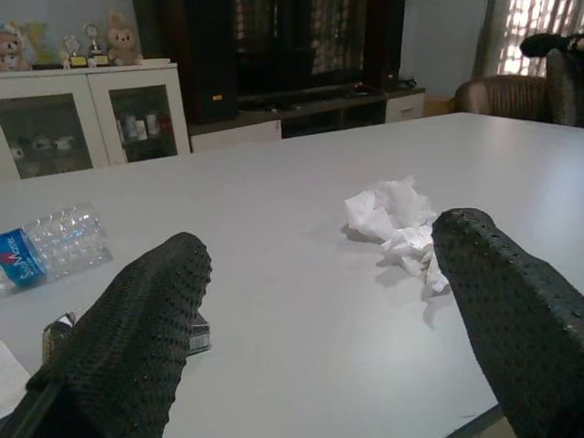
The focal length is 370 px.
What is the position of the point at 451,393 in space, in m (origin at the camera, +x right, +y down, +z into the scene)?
(0.093, 0.103, 0.216)

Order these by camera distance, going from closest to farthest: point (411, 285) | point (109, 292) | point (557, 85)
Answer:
point (109, 292), point (411, 285), point (557, 85)

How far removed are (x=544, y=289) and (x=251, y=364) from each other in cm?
21.2

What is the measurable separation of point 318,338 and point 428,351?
75 millimetres

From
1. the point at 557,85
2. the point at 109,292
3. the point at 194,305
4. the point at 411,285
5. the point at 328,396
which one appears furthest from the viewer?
the point at 557,85

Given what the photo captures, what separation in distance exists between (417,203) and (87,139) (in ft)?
4.357

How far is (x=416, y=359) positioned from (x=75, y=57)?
171.4cm

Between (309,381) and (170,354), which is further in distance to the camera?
(309,381)

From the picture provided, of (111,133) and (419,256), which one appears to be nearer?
(419,256)

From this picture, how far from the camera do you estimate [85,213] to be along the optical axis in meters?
0.356

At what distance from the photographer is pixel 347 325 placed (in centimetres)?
27.1

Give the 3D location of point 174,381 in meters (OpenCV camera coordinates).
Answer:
(-0.025, 0.034, 0.077)

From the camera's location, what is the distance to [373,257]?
35.6cm

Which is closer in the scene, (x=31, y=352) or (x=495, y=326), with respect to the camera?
(x=495, y=326)

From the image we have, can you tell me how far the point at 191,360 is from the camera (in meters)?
0.248

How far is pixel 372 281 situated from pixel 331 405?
0.129 metres

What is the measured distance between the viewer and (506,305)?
67 millimetres

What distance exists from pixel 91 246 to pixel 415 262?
1.018 feet

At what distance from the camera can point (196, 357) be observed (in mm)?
250

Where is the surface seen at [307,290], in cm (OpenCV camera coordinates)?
(1.0, 6.1, 31.3)

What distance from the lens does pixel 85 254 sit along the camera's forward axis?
0.358 m

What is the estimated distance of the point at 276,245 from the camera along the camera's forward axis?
0.386 meters

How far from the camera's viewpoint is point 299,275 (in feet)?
1.097
